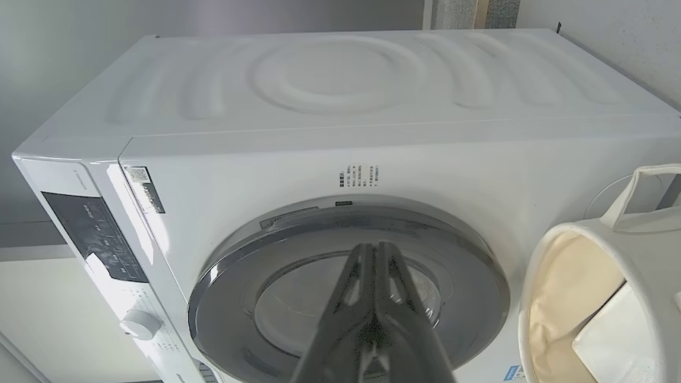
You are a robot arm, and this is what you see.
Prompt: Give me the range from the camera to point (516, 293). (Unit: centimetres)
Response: 62.8 cm

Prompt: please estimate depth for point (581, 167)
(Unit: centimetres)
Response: 47.3 cm

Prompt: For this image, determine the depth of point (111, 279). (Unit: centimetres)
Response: 58.0 cm

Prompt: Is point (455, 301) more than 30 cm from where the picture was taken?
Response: yes

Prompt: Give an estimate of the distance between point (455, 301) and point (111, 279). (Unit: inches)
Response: 19.6 in

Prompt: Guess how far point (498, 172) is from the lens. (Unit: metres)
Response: 0.472 m

